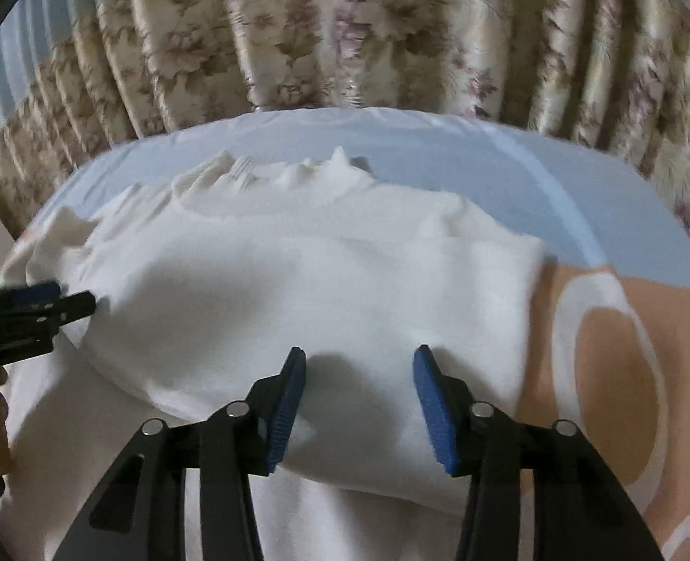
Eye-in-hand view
Give me the range from the camera to pixel column 267, row 245.
Answer: 18.0 cm
Depth-wise, which is further back, pixel column 269, row 67 or the sweater at column 308, row 273?
Answer: pixel column 269, row 67
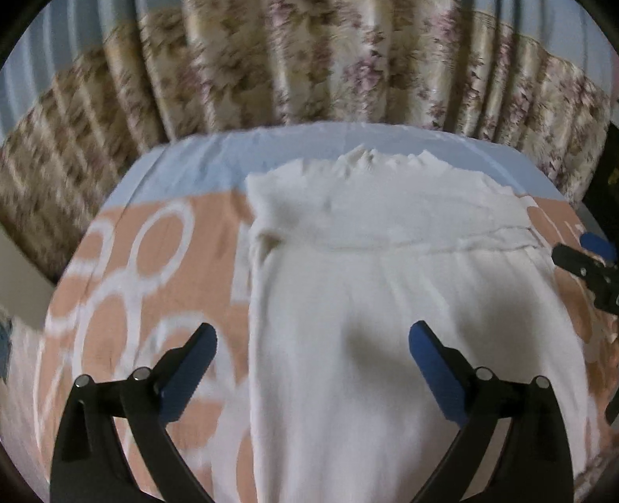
Give me the range from the camera to the curtains at column 311, row 60.
Answer: 52.9 cm
Depth-wise, which is further back, pixel column 408, row 246 or pixel column 447, row 187?
Answer: pixel column 447, row 187
